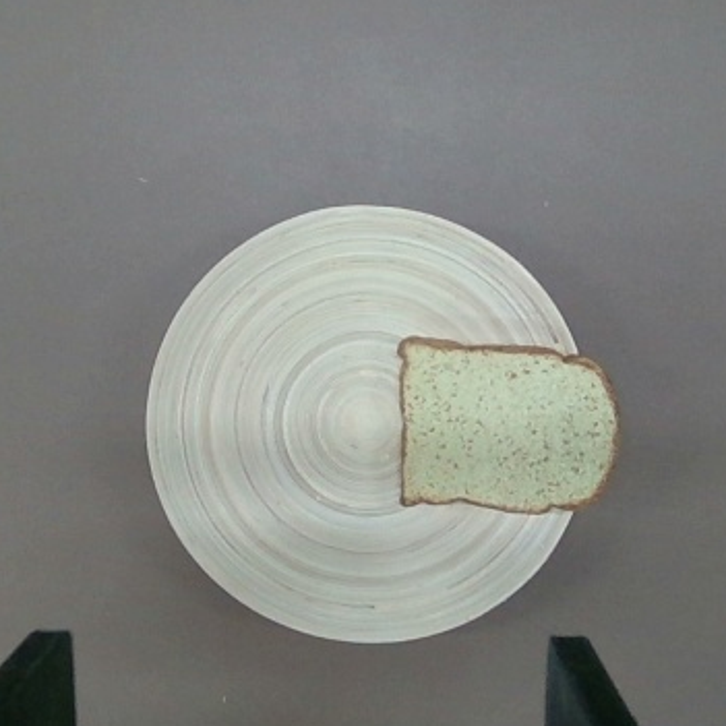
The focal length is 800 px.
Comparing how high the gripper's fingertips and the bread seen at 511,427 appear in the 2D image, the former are lower.
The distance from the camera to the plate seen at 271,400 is 56 centimeters.
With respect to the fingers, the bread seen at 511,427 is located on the right.
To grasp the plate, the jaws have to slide left.
